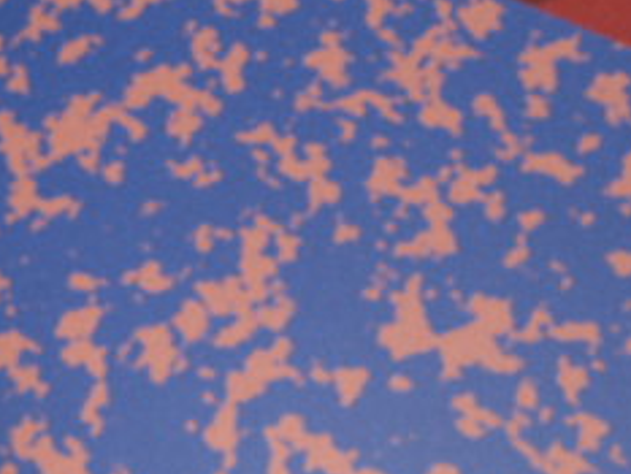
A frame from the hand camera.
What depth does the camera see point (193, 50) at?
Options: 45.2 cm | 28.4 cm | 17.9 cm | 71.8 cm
28.4 cm
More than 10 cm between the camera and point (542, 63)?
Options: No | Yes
Yes
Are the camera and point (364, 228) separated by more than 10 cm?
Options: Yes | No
Yes
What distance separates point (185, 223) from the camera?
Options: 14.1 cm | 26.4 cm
26.4 cm
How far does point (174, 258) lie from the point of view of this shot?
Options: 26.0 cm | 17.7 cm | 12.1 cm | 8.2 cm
26.0 cm
